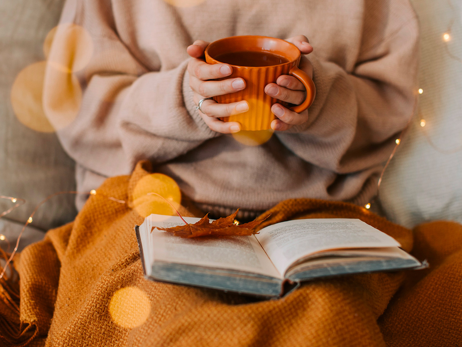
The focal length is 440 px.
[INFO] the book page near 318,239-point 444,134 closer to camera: the book page near 318,239
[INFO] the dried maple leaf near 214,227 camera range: 45 cm
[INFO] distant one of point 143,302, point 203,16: point 203,16
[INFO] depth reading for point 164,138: 61 cm
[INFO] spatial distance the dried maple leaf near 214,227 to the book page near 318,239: 11 cm
